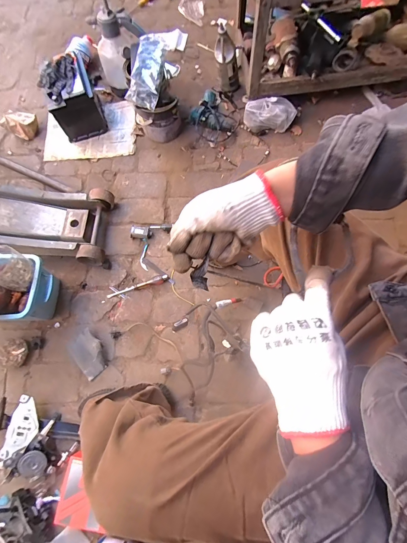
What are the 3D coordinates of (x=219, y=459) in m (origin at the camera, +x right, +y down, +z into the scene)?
(0.022, 0.258, 0.393)

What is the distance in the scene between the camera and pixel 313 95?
1.073 meters

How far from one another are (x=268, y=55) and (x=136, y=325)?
104.2 cm

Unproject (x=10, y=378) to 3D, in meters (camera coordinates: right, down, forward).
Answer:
(-0.585, 0.323, 0.863)

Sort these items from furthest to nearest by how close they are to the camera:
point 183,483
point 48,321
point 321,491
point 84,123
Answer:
1. point 84,123
2. point 48,321
3. point 183,483
4. point 321,491

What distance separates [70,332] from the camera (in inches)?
36.74

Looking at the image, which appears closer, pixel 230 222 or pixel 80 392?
pixel 230 222

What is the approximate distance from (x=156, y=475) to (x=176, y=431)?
0.246 feet

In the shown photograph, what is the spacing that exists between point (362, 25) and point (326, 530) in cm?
143.6

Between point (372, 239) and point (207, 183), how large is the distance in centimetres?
69.6

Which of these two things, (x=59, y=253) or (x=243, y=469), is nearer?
(x=243, y=469)

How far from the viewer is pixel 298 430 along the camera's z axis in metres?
0.269

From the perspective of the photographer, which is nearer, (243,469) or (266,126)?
(243,469)

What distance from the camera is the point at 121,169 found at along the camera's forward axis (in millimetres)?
1084

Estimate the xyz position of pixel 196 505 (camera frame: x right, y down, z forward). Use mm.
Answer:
(-8, 302, 367)

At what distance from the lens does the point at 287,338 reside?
10.83 inches

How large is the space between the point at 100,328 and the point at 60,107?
0.765m

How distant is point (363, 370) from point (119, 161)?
1.049 m

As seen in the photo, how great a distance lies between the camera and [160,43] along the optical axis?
0.961m

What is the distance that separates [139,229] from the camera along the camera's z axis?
98.8 centimetres

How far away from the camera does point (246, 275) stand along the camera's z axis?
955 millimetres

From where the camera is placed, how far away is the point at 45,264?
1003 millimetres

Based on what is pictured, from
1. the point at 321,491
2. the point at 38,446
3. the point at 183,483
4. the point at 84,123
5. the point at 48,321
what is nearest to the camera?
the point at 321,491
